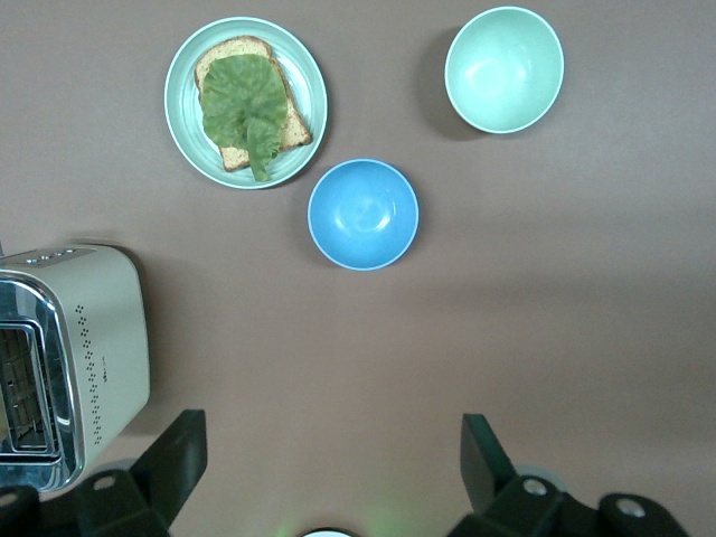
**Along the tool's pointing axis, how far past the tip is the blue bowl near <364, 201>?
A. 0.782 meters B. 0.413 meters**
B

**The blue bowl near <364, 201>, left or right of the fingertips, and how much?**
0.013 meters right

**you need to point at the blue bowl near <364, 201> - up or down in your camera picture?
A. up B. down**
A

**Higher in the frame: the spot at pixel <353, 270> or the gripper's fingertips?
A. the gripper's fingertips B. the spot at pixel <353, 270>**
B

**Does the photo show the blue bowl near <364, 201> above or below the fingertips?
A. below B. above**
B

